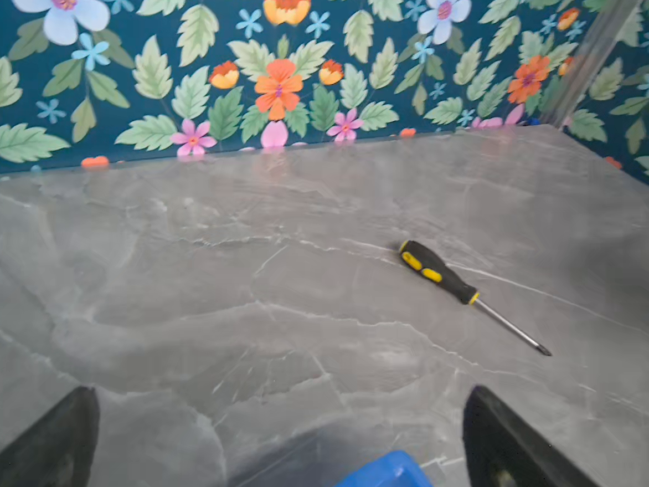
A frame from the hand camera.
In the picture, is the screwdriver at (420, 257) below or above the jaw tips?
The screwdriver at (420, 257) appears above the jaw tips in the picture.
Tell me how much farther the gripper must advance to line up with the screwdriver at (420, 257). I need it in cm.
Something like 25.7 cm.
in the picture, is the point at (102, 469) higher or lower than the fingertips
The point at (102, 469) is lower in the picture.
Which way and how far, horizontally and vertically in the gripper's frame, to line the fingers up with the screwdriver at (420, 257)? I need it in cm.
Move 14.8 cm to the right and 14.0 cm down.
